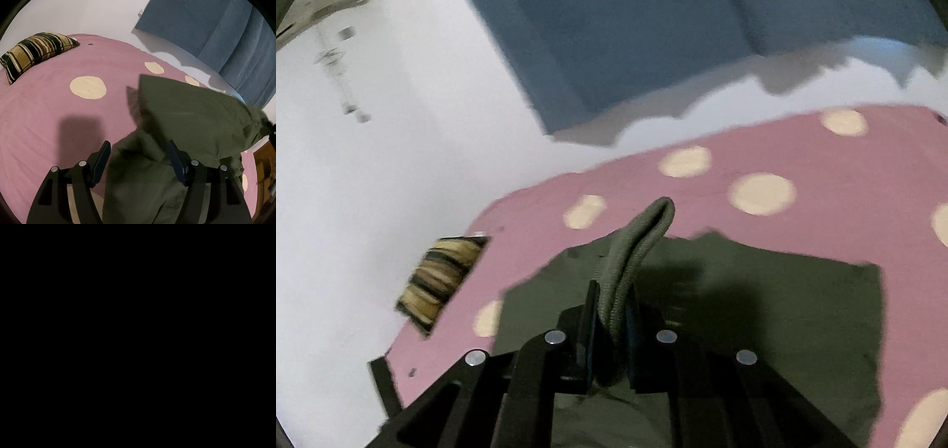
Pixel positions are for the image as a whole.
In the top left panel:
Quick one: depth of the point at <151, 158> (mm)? 168 millimeters
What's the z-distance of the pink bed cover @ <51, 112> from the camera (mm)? 160 millimeters
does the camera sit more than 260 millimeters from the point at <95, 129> no
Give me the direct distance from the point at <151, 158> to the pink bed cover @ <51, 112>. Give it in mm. 213 millimeters
